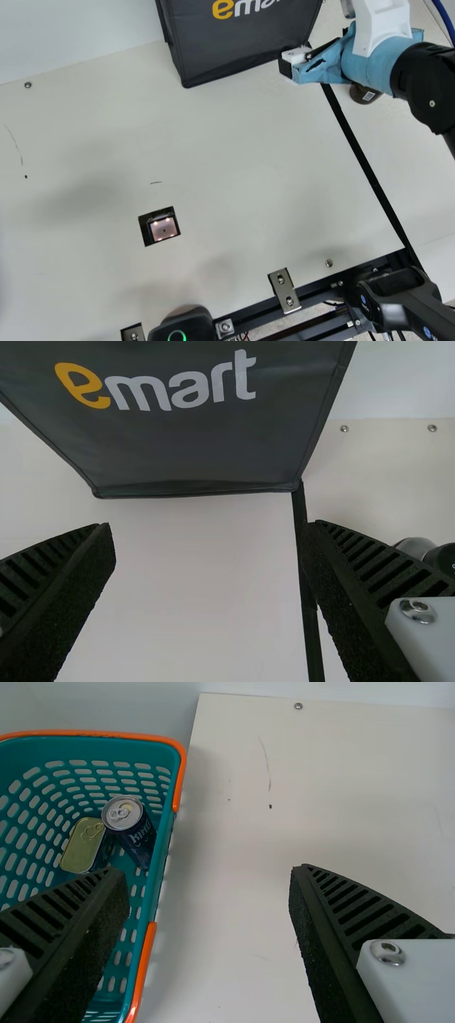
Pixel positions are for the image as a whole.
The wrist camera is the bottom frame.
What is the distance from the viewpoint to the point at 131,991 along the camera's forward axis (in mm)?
234

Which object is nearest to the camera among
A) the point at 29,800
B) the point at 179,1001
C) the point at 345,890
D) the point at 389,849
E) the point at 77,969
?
the point at 77,969

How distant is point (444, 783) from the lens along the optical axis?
399mm

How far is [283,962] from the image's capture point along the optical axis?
0.302 meters

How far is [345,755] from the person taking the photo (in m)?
0.421

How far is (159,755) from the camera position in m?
0.390

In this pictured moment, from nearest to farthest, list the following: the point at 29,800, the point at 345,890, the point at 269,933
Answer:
the point at 345,890
the point at 269,933
the point at 29,800

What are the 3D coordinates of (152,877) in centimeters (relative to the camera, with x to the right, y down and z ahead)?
(-7.3, 2.8, 27.2)

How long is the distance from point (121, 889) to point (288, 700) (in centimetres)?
47.2

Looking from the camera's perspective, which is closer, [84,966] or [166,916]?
[84,966]

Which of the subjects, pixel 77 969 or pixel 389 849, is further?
pixel 389 849

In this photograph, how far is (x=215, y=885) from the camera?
0.338 m

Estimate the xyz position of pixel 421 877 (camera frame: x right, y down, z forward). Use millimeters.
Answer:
(242, 37, 341)

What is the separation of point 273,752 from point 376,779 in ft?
0.512

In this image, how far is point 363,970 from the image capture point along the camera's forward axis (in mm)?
67

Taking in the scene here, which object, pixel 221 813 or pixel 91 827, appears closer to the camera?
pixel 221 813

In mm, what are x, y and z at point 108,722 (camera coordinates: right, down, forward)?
(-235, -251, 547)

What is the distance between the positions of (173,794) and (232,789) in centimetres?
10.8

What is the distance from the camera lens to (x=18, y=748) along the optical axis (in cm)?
38.1

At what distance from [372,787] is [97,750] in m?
0.403

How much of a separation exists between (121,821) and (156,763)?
106mm

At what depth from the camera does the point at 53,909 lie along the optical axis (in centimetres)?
8.7

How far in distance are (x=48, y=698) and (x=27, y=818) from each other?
0.840 feet
